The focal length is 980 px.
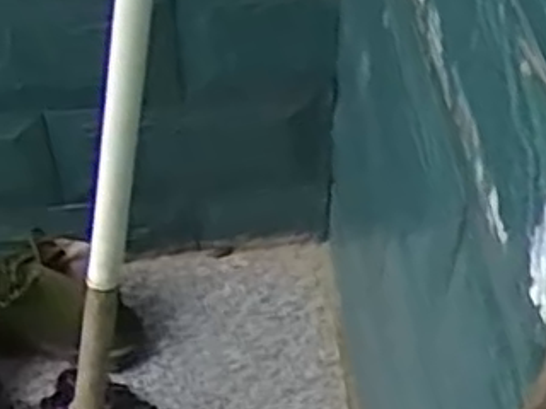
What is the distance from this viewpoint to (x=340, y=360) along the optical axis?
1066 millimetres

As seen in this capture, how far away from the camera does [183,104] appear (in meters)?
1.011

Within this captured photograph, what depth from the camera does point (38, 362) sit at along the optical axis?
1040 mm

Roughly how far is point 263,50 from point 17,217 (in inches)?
13.28

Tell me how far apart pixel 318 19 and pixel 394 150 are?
177 mm

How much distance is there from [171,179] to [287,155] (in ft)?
0.434

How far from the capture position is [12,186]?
1044 mm

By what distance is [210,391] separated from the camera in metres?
1.047

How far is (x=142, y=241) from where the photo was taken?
44.88 inches

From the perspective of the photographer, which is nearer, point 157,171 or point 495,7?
point 495,7

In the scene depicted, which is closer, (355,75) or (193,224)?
(355,75)

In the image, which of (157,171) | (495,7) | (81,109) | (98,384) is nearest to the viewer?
(495,7)

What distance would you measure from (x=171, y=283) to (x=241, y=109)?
0.240 meters

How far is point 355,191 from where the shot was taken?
109.5cm

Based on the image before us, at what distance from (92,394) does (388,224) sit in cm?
39.4

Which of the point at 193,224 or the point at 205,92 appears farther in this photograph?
the point at 193,224

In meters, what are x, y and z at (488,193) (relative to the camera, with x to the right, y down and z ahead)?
(0.102, -0.005, 0.461)

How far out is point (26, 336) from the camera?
3.401ft

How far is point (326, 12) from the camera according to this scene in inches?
36.41

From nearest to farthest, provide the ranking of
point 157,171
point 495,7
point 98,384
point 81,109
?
point 495,7
point 98,384
point 81,109
point 157,171

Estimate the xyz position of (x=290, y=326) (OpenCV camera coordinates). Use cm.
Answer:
(2.0, 13.6, 109.9)

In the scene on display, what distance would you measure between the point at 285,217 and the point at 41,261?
0.276 meters

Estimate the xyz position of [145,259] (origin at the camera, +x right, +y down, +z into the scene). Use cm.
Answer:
(-14.7, 6.4, 114.5)
